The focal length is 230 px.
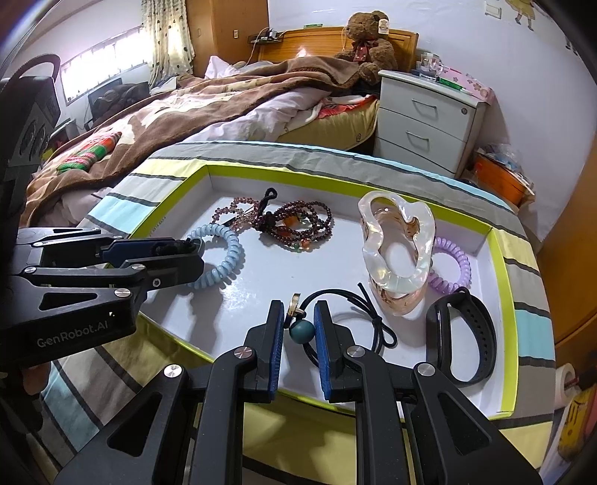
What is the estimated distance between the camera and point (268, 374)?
70 millimetres

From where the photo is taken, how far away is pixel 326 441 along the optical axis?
0.296ft

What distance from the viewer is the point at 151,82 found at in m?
1.573

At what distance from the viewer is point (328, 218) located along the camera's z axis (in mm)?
186

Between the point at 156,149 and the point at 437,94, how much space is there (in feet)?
2.935

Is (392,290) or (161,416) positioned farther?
(392,290)

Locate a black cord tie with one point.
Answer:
(377, 322)

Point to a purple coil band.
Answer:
[453,268]

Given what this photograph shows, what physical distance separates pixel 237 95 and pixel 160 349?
0.970m

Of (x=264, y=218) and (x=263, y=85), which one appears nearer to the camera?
(x=264, y=218)

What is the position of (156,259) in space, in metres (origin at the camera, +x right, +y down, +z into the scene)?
(-0.080, 0.005, 0.113)

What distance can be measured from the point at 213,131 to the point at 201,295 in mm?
504

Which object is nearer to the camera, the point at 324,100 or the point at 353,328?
the point at 353,328

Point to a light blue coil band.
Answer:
[224, 257]

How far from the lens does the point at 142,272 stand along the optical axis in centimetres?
9.5

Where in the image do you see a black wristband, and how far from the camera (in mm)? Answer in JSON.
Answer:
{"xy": [466, 335], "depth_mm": 119}

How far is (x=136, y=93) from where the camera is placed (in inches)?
56.81

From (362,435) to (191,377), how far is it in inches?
2.31

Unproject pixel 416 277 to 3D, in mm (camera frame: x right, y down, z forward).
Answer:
(63, 14, 108)

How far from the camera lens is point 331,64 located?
2.596ft

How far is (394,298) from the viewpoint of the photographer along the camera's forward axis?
0.403 ft
